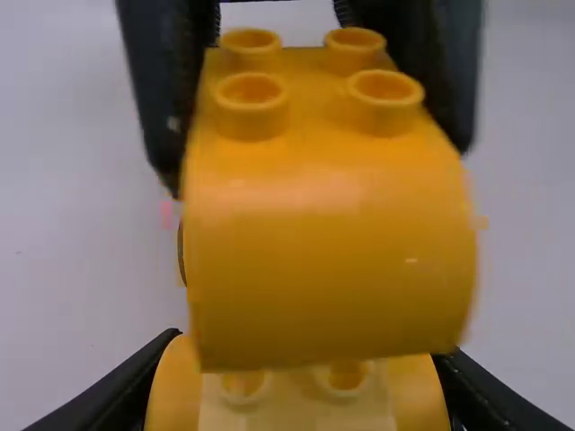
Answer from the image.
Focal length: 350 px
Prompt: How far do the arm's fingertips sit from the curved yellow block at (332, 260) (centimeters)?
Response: The Euclidean distance from the gripper fingertips to the curved yellow block at (332, 260) is 6.4 cm.

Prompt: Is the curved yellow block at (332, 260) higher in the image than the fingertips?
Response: Yes.

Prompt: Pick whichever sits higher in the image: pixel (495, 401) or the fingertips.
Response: In the image, the fingertips appear higher than pixel (495, 401).

